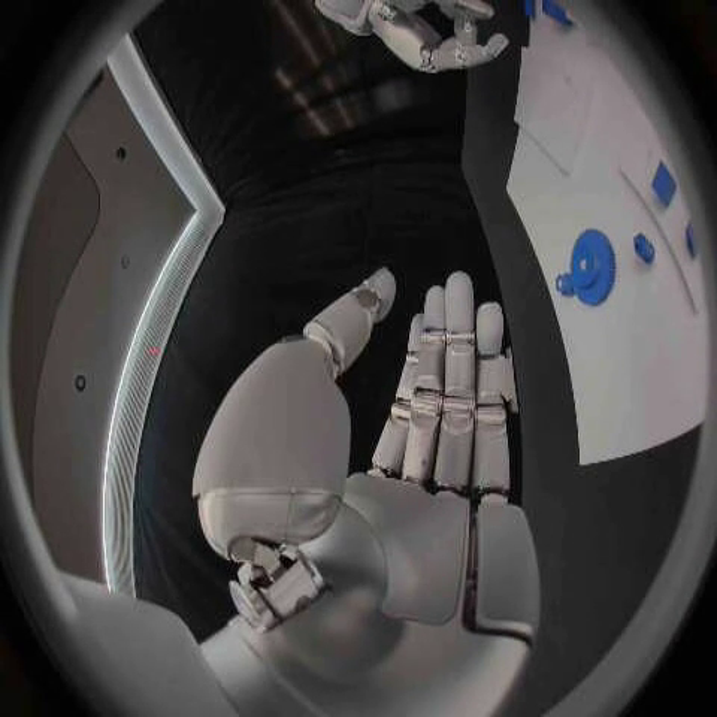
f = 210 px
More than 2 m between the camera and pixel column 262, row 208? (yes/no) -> No.
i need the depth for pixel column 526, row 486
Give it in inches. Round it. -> Around 10 in.
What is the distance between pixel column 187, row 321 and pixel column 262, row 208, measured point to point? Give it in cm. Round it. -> Straight line: 77 cm.
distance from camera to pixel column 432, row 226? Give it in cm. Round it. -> Roughly 74 cm from the viewpoint.
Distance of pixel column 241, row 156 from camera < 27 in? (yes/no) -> No.
